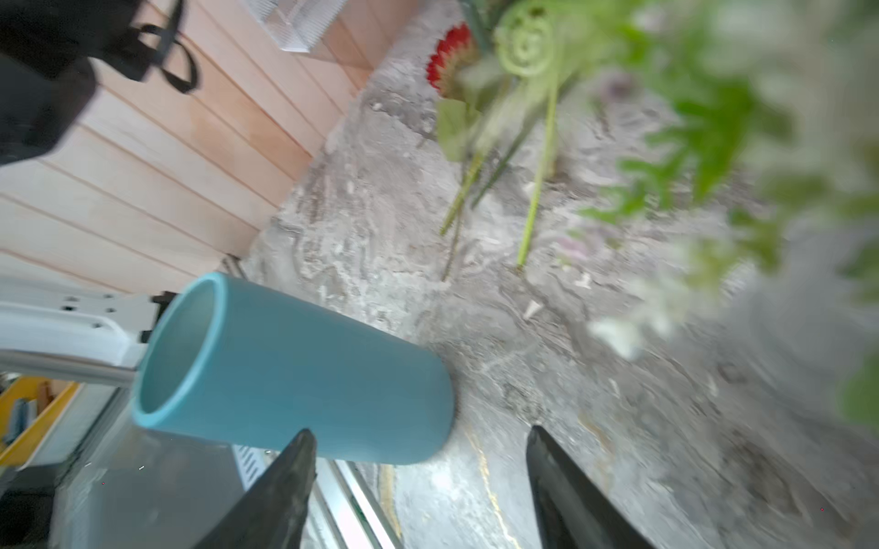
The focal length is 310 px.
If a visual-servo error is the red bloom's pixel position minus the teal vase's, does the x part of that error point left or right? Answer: right
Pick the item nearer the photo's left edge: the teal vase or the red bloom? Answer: the teal vase
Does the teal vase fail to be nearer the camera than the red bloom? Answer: no
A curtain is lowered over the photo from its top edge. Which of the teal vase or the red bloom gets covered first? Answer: the red bloom
